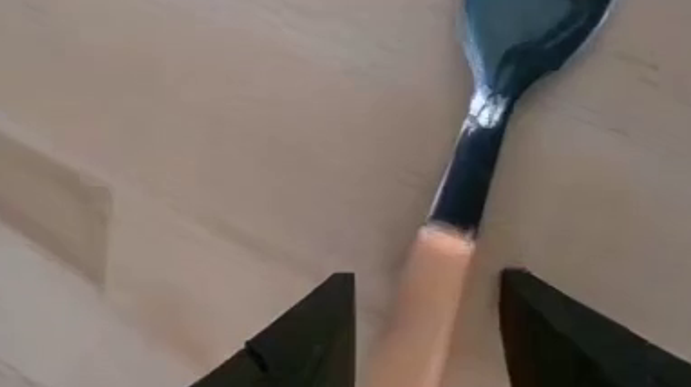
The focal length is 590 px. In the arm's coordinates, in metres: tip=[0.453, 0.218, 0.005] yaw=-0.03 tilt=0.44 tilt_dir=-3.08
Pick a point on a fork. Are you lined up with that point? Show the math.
Fork: at (469, 156)
Going straight down, the gripper lands at: (443, 285)
Error right in the picture ≈ 0.002 m
Error up in the picture ≈ 0.025 m
Picture right, in the arm's axes = (cos(yaw), sin(yaw)) = (cos(-0.03), sin(-0.03)) = (1.000, -0.030)
Picture up, in the arm's axes = (-sin(yaw), cos(yaw)) = (0.030, 1.000)
Move = error right · picture right + error up · picture up = 0.002 · (1.000, -0.030) + 0.025 · (0.030, 1.000) = (0.003, 0.025) m
Target = tip + move = (0.453, 0.218) + (0.003, 0.025) = (0.456, 0.243) m
Length of the move = √(0.003² + 0.025²) = 0.025 m
Lined up (within 0.02 m)? 0.025 ≥ 0.02, so no
